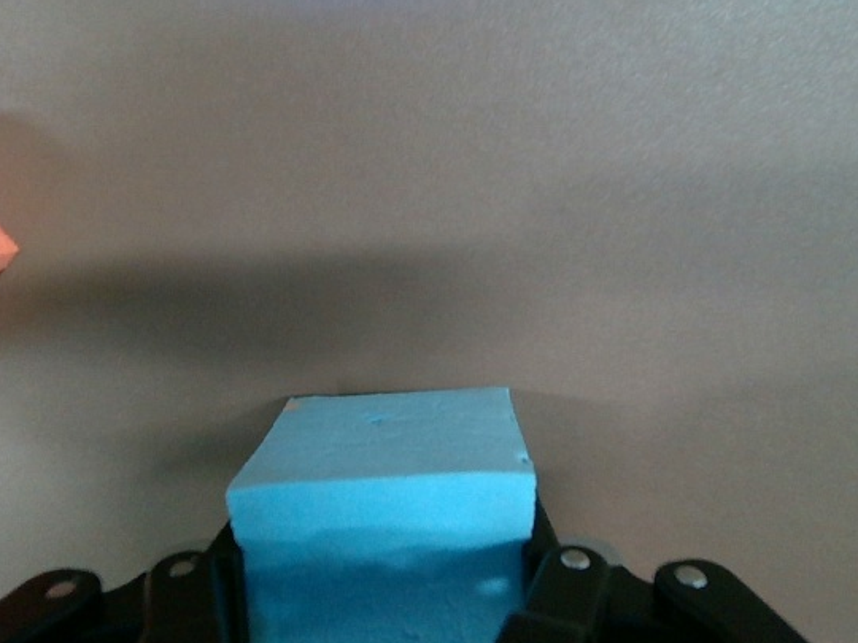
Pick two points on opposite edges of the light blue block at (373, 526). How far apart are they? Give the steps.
Real span ≈ 5.9 cm
Opposite edges: (236, 533), (532, 518)
Apparent span = √((532 − 236)² + (533 − 518)²) = 296 px
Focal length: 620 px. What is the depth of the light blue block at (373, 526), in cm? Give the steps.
Depth = focal length × real span ÷ apparent span = 620 × 5.9 ÷ 296 = 12.4 cm
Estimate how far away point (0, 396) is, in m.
0.197
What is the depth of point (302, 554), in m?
0.121
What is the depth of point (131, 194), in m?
0.178
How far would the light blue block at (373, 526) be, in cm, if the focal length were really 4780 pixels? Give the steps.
Depth = focal length × real span ÷ apparent span = 4780 × 5.9 ÷ 296 = 95.3 cm
